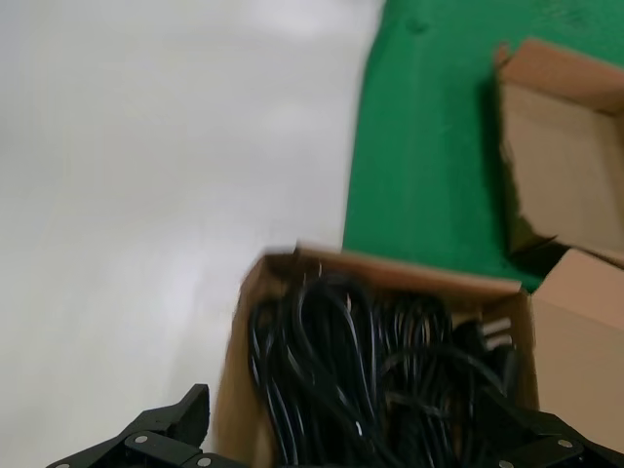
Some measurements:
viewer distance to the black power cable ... 9.1 inches
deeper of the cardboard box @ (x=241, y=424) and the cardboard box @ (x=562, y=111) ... the cardboard box @ (x=562, y=111)
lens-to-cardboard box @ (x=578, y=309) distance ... 12.4 inches
